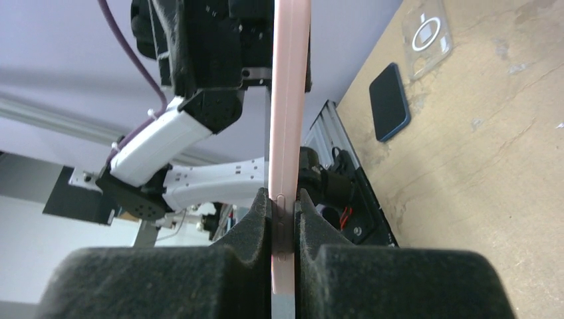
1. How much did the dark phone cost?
I can't tell its price from the photo.
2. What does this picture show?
A black gripper holds a long pale pink object in front of a wooden table with a phone and a clear case on it, with white and black robot arm parts nearby.
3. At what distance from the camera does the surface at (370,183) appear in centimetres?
about 50.4 cm
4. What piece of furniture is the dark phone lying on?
Table
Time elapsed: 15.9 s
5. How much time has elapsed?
15.9 seconds
